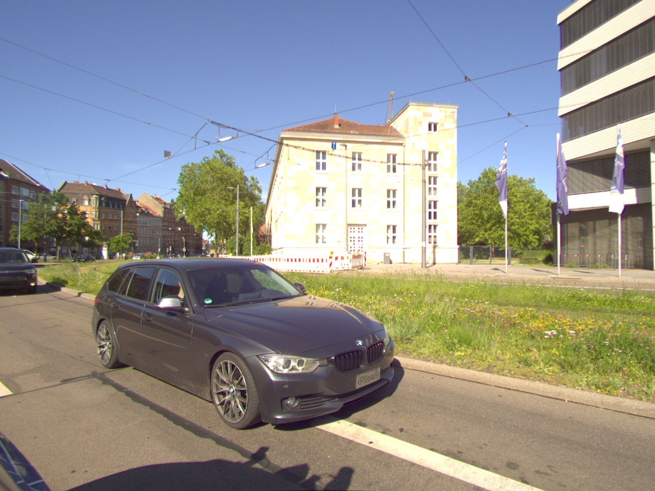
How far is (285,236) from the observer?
39.0m

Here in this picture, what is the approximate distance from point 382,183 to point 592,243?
18.6 meters

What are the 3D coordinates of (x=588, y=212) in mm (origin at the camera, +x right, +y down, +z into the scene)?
(21019, -2548, 32979)

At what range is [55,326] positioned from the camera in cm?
832

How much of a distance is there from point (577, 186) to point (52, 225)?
230 ft

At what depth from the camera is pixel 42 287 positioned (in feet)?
59.2

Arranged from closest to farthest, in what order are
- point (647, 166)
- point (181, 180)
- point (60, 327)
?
1. point (60, 327)
2. point (647, 166)
3. point (181, 180)

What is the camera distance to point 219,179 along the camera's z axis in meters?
63.6

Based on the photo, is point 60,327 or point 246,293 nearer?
point 246,293

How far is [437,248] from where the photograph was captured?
40.0 m

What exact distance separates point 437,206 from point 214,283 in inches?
1470

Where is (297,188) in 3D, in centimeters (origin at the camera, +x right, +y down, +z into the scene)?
(-289, -532, 3932)

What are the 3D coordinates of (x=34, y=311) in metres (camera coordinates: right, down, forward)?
(-7.45, 1.65, 10.36)

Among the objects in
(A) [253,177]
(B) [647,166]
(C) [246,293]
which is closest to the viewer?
(C) [246,293]

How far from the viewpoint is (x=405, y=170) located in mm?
40821

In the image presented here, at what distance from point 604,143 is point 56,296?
110 feet

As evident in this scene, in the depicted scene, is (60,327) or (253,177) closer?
(60,327)

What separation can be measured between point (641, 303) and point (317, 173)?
107 ft

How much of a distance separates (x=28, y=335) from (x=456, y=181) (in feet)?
127

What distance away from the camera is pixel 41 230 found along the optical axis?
6219 centimetres

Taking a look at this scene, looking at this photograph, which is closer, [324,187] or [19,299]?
[19,299]

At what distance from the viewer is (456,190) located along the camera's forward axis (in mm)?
40599

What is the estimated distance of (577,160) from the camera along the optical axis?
3162 centimetres
